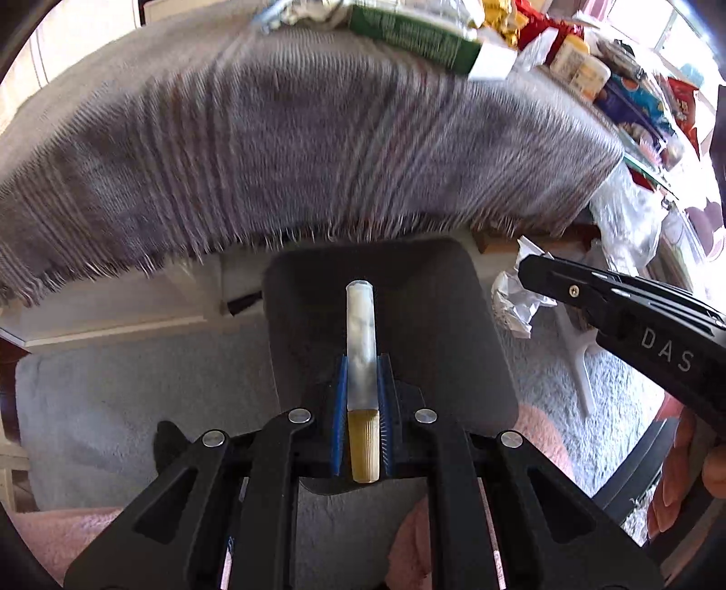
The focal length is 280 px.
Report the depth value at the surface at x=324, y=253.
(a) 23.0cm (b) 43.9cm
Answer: a
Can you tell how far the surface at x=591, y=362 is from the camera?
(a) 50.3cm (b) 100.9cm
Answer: a
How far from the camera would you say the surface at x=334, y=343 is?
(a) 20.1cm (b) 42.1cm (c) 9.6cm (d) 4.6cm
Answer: a
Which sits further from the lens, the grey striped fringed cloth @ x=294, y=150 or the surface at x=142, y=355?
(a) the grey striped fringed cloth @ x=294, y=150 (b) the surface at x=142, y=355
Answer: b
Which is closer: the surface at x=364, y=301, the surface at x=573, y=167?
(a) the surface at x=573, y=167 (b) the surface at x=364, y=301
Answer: b
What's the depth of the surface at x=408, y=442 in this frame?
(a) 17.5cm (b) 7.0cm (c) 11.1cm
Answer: b
